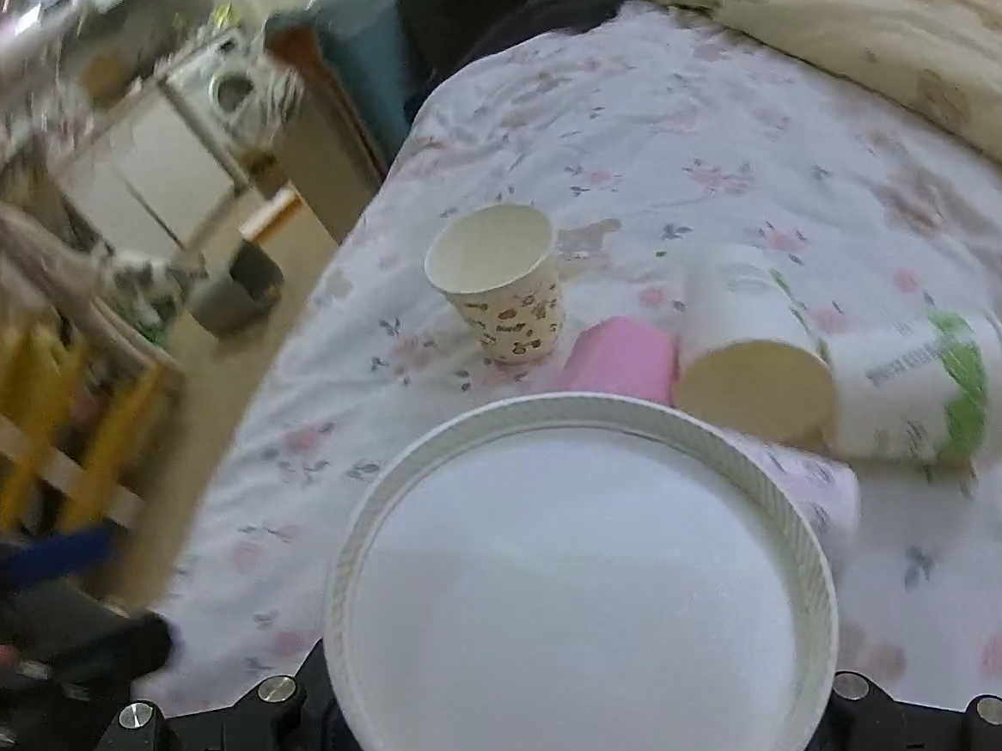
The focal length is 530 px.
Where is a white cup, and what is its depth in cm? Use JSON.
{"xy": [491, 265], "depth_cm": 25.2}
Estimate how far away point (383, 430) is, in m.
0.301
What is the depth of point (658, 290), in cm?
30.5
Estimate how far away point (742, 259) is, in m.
0.231
